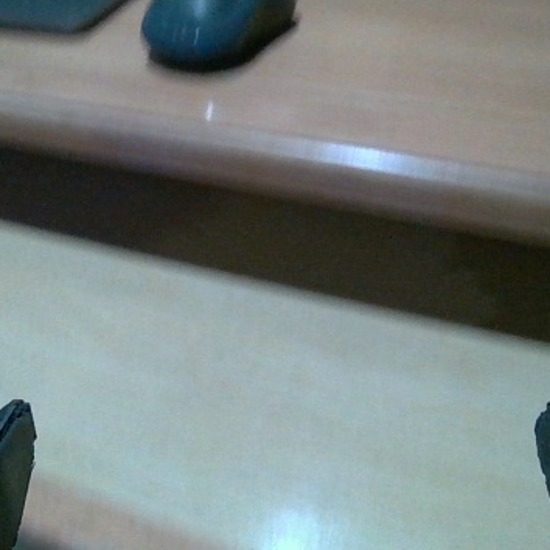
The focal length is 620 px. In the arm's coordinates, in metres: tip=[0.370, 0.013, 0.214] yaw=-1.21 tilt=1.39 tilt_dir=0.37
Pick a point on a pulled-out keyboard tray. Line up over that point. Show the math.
Pulled-out keyboard tray: at (201, 375)
Spot straight below the gripper: below the picture
Offset right in the picture ≈ -0.023 m
Offset up in the picture ≈ 0.117 m
Picture right, in the arm's axes = (cos(yaw), sin(yaw)) = (cos(-1.21), sin(-1.21)) = (0.353, -0.936)
Picture up, in the arm's axes = (-sin(yaw), cos(yaw)) = (0.936, 0.353)
Move = offset right × picture right + offset up × picture up = -0.023 × (0.353, -0.936) + 0.117 × (0.936, 0.353) = (0.101, 0.063) m
Target = tip + move = (0.370, 0.013) + (0.101, 0.063) = (0.471, 0.076) m
Distance to move = √(0.101² + 0.063²) = 0.119 m
Lined up before moving (within 0.02 m)? 0.119 ≥ 0.02, so no
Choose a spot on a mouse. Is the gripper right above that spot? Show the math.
Mouse: at (213, 17)
Spot straight below the gripper: below the picture
Offset right in the picture ≈ -0.018 m
Offset up in the picture ≈ 0.253 m
Picture right, in the arm's axes = (cos(yaw), sin(yaw)) = (cos(-1.21), sin(-1.21)) = (0.353, -0.936)
Picture up, in the arm's axes = (-sin(yaw), cos(yaw)) = (0.936, 0.353)
Move = offset right × picture right + offset up × picture up = -0.018 × (0.353, -0.936) + 0.253 × (0.936, 0.353) = (0.230, 0.106) m
Target = tip + move = (0.370, 0.013) + (0.230, 0.106) = (0.600, 0.119) m
Distance to move = √(0.230² + 0.106²) = 0.253 m
Lined up (within 0.02 m)? 0.253 ≥ 0.02, so no
